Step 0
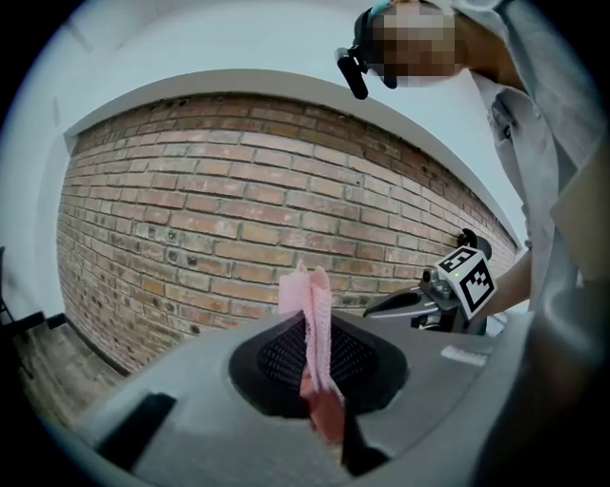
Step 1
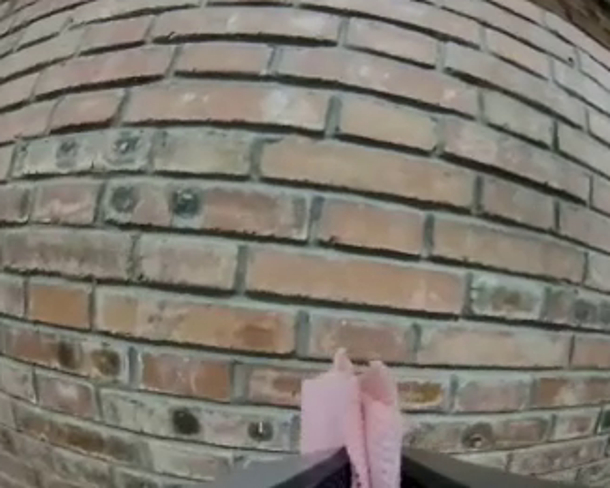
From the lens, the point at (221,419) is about 28 centimetres away.
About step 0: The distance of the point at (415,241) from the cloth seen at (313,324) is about 60 centimetres.
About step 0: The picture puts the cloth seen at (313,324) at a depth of 9 centimetres.
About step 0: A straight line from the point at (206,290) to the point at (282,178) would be 42 centimetres long.
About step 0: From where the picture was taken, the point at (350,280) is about 46 centimetres away.
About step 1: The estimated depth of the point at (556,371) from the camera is 26 centimetres.
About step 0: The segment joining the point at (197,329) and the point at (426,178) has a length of 110 centimetres.
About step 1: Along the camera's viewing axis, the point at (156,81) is 32 centimetres out.
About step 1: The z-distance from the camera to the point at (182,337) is 29 centimetres.
